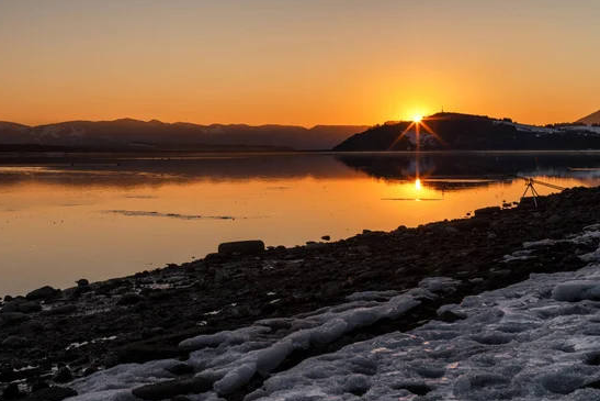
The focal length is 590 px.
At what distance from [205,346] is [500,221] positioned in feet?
60.1

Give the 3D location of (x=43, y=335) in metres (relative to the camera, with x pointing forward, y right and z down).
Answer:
(13.11, -5.71, 3.00)

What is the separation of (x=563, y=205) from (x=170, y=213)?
2336cm

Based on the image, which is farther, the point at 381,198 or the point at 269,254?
the point at 381,198

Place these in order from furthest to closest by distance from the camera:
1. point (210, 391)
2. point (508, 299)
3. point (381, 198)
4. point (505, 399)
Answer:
point (381, 198), point (508, 299), point (210, 391), point (505, 399)

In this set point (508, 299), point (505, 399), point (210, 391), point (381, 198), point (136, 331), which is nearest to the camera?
point (505, 399)

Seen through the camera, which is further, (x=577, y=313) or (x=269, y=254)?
(x=269, y=254)

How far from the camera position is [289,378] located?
7.92m

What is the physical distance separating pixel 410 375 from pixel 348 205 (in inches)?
1426

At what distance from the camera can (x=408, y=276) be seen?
14.7 metres

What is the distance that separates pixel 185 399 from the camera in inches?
295

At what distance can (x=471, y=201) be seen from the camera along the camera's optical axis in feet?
149

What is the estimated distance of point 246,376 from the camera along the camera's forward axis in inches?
325

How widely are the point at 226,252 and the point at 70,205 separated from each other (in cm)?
2423

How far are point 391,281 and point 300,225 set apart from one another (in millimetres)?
19015

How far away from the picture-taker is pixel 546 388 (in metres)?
6.64

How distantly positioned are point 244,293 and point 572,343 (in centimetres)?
953

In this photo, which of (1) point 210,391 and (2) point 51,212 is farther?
(2) point 51,212

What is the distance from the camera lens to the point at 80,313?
15111 mm

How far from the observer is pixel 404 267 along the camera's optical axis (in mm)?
15876

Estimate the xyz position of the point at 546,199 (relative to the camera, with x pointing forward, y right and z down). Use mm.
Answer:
(34819, 14699, -63)

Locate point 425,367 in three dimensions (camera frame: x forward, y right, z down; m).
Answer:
(7.75, 1.65, 2.21)

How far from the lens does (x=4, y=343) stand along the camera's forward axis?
12468mm
